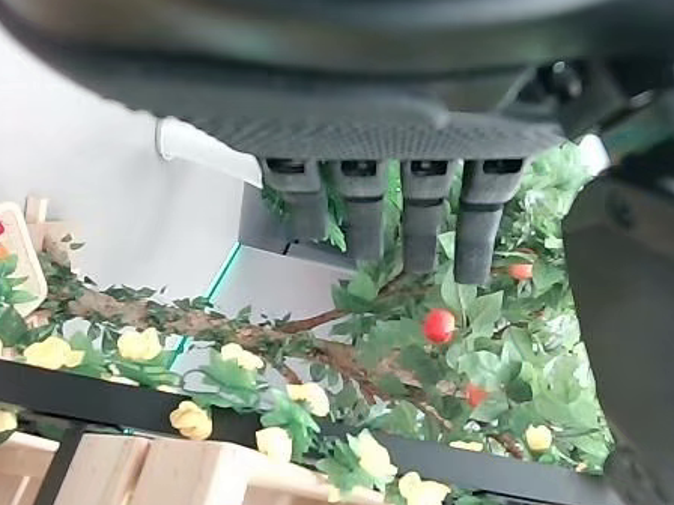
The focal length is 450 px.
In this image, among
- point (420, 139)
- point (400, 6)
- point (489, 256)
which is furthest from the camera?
point (489, 256)

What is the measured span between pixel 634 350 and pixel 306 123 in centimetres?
6.9

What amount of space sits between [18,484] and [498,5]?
2.378 ft

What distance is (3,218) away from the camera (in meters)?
1.26

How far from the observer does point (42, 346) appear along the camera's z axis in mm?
371

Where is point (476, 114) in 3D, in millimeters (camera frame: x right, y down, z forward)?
(20, -20, 65)

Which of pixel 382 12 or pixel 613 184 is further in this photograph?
pixel 613 184

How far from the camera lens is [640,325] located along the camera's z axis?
2.97 inches

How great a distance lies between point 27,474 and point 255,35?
0.70 m

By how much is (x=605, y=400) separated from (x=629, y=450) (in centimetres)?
1.1

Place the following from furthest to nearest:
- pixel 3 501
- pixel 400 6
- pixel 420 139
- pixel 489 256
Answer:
pixel 3 501, pixel 489 256, pixel 420 139, pixel 400 6

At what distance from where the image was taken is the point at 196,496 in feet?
0.86

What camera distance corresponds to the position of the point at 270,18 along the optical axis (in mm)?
51

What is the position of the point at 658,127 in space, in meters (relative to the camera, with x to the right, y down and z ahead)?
(0.047, -0.018, 0.064)

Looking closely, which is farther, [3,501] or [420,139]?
[3,501]

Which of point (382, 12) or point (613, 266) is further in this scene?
point (613, 266)

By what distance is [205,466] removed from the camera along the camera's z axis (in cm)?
27.1

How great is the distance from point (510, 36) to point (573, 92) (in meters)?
0.02

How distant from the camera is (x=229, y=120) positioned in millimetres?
66

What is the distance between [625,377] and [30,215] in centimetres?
157.5

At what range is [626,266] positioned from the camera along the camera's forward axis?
0.249ft

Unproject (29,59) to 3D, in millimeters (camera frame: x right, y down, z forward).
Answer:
(-743, -466, 1269)

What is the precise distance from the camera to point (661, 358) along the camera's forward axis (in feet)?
0.24
